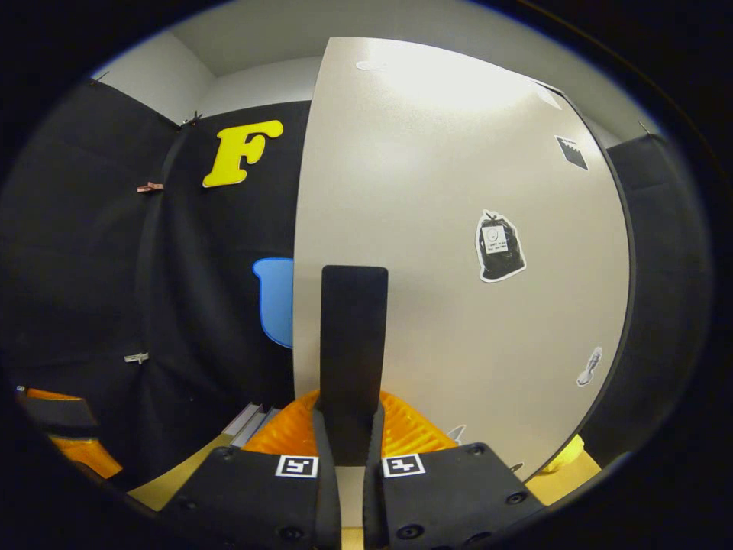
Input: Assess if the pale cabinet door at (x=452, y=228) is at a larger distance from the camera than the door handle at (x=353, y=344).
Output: Yes
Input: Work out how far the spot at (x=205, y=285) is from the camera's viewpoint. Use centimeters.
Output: The camera is 60.6 centimeters from the spot at (x=205, y=285).
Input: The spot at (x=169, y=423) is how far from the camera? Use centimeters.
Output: Roughly 51.3 centimeters.
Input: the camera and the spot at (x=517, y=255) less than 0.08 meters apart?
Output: No
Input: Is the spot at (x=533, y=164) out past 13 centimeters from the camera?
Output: Yes
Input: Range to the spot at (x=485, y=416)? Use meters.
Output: Roughly 0.161 meters.
